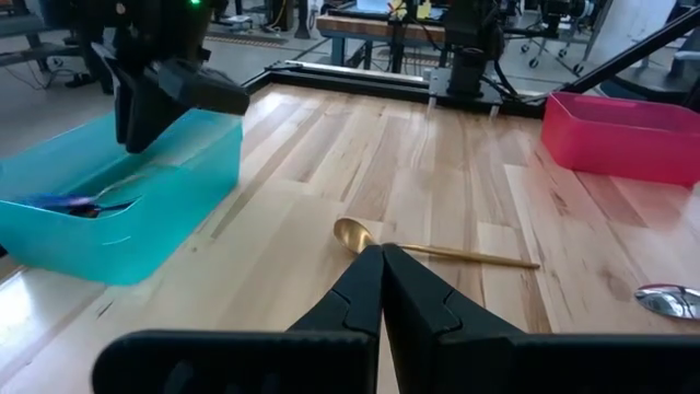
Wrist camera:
the point at (141, 264) camera depth	0.250 metres
depth at the point at (388, 26)	1.568 metres
the point at (125, 305) vs the point at (222, 216) closest	the point at (125, 305)
depth at the point at (619, 19)	3.982 metres
estimated depth of the point at (298, 166)	0.418 metres
